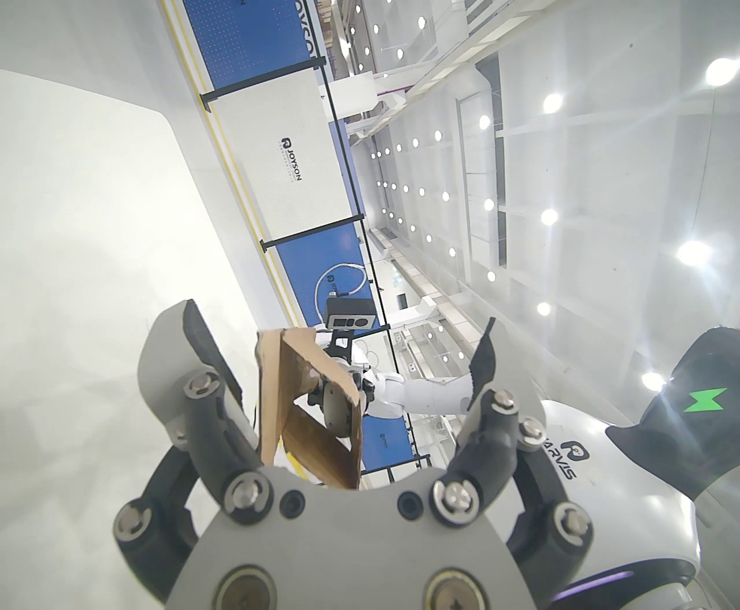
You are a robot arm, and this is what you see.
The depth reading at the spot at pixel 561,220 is 4.3 m.
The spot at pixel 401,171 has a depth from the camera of 7.6 m.
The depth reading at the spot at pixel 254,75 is 2.4 m.
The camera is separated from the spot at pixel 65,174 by 0.3 m.
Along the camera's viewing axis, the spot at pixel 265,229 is 3.1 m out.
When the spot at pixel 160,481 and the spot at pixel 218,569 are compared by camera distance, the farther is the spot at pixel 160,481.
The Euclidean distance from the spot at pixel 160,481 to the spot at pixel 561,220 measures 5.6 m.
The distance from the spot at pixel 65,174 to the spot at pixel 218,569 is 0.4 m.
